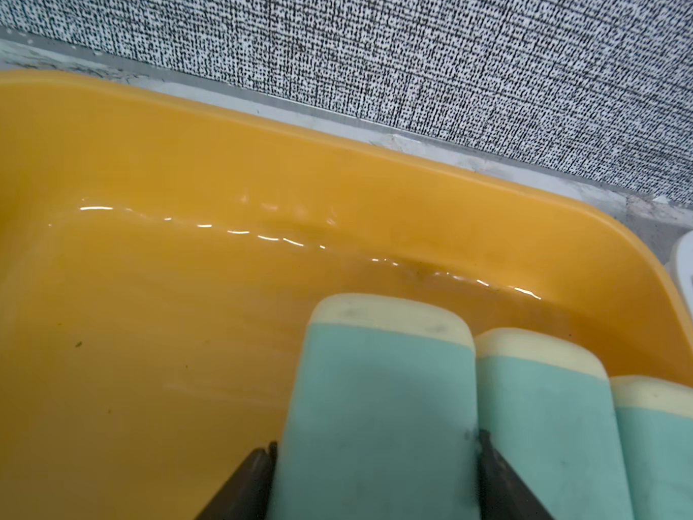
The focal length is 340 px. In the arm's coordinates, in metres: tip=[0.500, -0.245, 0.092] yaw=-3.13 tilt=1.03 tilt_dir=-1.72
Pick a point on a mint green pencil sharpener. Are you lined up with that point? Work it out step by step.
Mint green pencil sharpener: pixel (376, 414)
Going straight down, the gripper lands at: (368, 463)
Gap right in the picture: about -0.002 m
Gap up in the picture: about 0.010 m
Picture right, in the arm's axes = (cos(yaw), sin(yaw)) = (cos(-3.13), sin(-3.13)) = (-1.000, -0.012)
Picture up, in the arm's axes = (-sin(yaw), cos(yaw)) = (0.012, -1.000)
Move = gap right * picture right + gap up * picture up = -0.002 * (-1.000, -0.012) + 0.010 * (0.012, -1.000) = (0.002, -0.010) m
Goal = tip + move = (0.500, -0.245) + (0.002, -0.010) = (0.502, -0.255) m
Length of the move = sqrt(0.002^2 + (-0.010)^2) = 0.010 m
Lined up (within 0.02 m)? 0.010 < 0.02, so yes
